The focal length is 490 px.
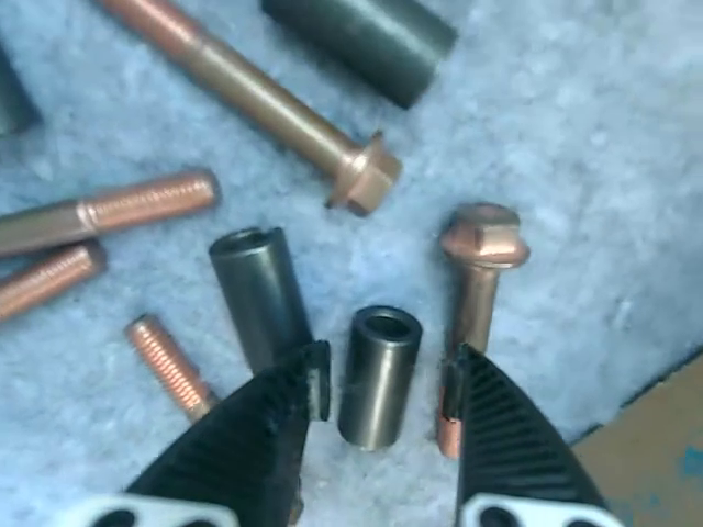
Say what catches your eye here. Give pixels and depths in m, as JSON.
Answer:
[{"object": "copper bolt", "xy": [476, 273], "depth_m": 0.112}, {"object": "long bolt", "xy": [247, 104], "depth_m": 0.099}, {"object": "dark sleeve", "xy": [379, 372], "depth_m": 0.118}]

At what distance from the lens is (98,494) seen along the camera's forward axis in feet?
0.516

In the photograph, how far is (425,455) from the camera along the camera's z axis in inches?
5.75

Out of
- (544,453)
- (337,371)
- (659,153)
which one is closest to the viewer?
(544,453)

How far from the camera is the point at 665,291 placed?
0.397 feet

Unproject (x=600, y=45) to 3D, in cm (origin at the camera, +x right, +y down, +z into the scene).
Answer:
(4.7, -4.4, 9.9)

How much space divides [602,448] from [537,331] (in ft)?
0.121

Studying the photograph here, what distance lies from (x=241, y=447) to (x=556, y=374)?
0.085m

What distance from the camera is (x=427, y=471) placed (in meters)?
0.149

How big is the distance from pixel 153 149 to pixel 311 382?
0.206ft

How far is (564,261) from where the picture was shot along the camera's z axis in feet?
0.389

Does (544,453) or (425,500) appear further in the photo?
(425,500)

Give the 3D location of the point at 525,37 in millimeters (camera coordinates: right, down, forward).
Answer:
(32, -45, 99)

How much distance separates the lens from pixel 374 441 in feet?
0.413

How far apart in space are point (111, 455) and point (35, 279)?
0.206ft

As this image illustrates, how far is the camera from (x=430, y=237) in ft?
0.384

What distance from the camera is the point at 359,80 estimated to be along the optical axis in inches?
4.05

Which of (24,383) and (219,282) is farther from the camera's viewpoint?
(24,383)
